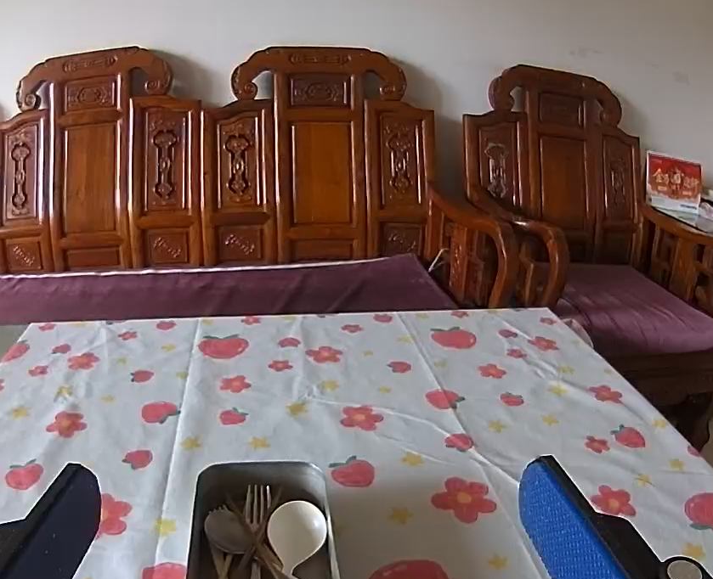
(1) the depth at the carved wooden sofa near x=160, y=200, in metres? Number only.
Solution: 1.45
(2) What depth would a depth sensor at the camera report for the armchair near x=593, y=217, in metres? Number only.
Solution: 1.66
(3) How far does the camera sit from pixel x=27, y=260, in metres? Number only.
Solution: 1.39
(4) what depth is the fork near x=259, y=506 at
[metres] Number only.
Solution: 0.47
